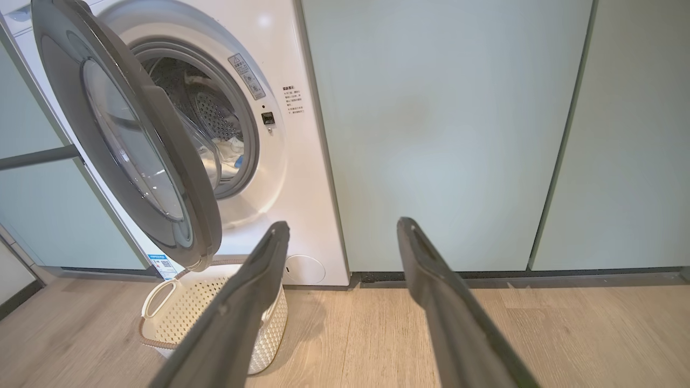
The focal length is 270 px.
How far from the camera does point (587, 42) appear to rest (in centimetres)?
36.7

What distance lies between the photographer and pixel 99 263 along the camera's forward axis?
85.0 cm

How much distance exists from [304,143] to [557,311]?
68.2 centimetres

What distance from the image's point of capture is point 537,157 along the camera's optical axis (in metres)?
0.464

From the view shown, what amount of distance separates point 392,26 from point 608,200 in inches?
20.46

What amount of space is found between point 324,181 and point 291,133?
0.118 meters

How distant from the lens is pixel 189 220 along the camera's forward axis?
36.5 cm

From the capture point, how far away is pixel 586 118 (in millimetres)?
420

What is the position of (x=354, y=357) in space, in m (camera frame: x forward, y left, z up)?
(0.573, -0.027, -0.359)

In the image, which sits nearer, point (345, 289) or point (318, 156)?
point (318, 156)

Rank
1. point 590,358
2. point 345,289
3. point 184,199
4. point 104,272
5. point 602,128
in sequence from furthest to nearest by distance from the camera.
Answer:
point 104,272
point 345,289
point 590,358
point 602,128
point 184,199

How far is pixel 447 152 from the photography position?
482 mm

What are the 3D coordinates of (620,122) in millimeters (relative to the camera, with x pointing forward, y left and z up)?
(413, -461, 117)

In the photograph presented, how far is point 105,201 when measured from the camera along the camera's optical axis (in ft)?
2.254

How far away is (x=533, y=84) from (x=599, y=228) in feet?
1.145

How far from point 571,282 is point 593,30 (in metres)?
0.583

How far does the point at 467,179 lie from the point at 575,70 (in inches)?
9.18

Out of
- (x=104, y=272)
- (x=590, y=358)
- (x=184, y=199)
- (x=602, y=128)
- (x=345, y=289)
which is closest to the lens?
(x=184, y=199)

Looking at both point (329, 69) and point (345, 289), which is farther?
point (345, 289)

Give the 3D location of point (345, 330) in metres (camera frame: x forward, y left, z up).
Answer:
(0.630, -0.006, -0.331)

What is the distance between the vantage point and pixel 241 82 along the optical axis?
48.6cm

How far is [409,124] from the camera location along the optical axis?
0.465 meters

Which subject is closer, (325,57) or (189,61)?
(325,57)
